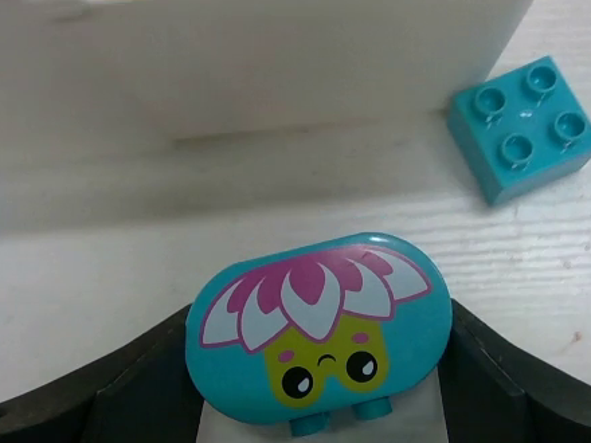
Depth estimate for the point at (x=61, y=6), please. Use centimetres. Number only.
10.7
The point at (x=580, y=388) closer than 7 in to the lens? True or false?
true
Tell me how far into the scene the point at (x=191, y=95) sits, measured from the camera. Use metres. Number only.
0.148
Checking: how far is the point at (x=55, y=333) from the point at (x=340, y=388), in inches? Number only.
4.1
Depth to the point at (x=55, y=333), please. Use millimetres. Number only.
173
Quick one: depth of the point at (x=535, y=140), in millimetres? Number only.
145
